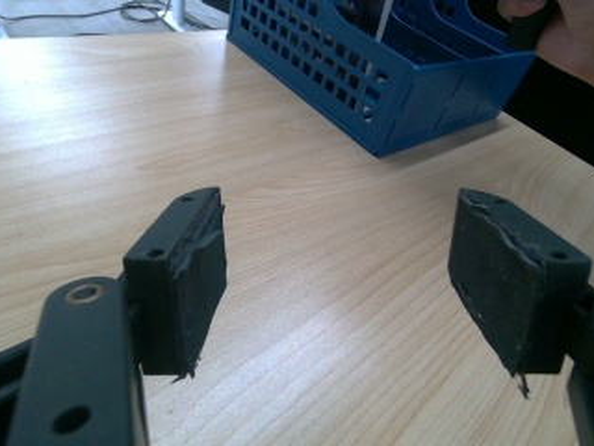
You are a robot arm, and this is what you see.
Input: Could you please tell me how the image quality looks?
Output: Slightly soft and grainy
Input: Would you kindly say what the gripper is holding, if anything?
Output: The gripper is open and isn't holding anything.
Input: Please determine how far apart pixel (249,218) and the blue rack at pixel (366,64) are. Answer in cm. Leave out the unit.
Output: 18.0
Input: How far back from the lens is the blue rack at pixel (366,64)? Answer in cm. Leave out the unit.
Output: 34.8
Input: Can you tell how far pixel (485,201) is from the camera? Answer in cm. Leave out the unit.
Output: 9.4
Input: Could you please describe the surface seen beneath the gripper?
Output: It is a light-coloured tabletop with a wood-grain pattern.
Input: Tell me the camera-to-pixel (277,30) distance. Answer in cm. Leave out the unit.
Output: 41.2
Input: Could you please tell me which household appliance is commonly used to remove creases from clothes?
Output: An iron
